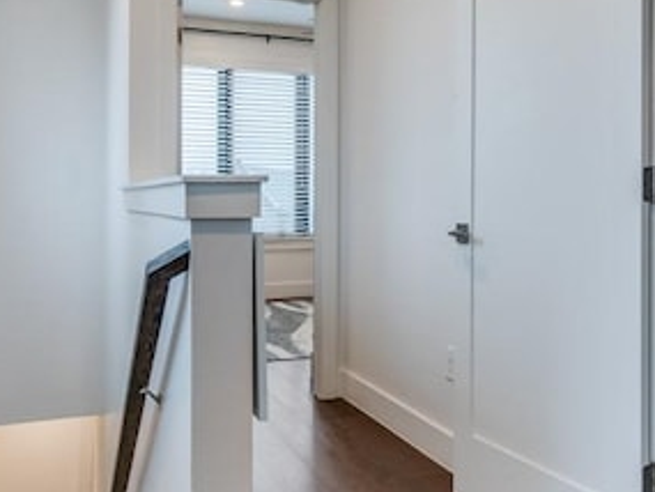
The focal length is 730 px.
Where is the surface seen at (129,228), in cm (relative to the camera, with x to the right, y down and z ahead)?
(-91, -9, 349)

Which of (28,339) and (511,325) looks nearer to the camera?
(511,325)

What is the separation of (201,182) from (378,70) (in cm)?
171

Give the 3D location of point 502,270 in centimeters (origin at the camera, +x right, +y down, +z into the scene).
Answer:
(56, 7, 232)

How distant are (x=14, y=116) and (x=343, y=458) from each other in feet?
10.9

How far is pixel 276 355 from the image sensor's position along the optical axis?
4897mm

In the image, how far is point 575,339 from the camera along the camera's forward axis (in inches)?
79.5

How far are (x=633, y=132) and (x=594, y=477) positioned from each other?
92 cm

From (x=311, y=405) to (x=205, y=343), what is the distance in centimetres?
186

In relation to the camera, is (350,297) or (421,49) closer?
(421,49)

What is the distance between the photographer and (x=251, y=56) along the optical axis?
22.5 ft

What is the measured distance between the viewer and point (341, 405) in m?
3.68

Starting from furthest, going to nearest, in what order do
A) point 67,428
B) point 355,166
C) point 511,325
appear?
point 67,428 > point 355,166 > point 511,325

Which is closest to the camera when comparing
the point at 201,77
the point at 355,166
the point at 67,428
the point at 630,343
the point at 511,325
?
the point at 630,343

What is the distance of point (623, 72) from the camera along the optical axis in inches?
71.0

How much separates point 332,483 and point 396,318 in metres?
0.82

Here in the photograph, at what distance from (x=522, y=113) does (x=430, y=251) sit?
90 centimetres

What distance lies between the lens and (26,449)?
5820mm

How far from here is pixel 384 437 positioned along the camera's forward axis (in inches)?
126

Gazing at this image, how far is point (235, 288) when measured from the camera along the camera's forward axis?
195cm

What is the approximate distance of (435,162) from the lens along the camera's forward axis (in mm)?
2900

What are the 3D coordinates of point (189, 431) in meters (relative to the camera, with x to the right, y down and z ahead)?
(-0.35, 0.48, 1.97)

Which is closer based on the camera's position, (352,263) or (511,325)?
(511,325)
